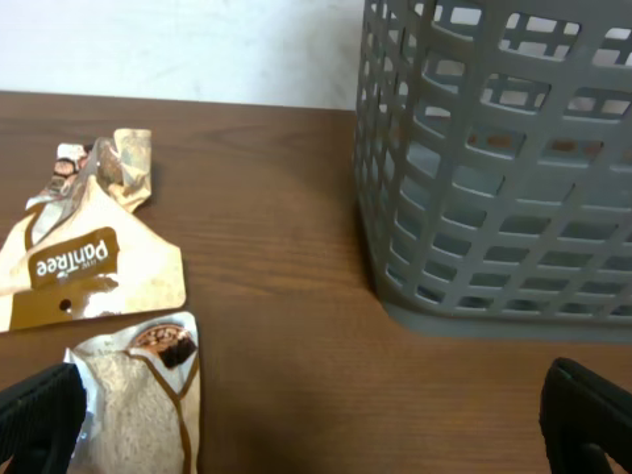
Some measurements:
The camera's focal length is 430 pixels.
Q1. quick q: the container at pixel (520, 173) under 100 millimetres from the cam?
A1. nope

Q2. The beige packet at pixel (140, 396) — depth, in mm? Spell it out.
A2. two hundred nineteen millimetres

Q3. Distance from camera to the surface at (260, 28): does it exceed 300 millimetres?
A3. yep

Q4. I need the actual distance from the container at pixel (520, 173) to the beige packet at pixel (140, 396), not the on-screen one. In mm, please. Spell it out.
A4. two hundred nineteen millimetres

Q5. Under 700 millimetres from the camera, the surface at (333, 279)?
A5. yep

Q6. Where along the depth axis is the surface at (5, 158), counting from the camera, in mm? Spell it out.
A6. four hundred twenty-five millimetres

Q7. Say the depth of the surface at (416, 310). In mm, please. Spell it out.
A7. three hundred six millimetres

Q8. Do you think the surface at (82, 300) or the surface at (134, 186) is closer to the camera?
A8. the surface at (82, 300)

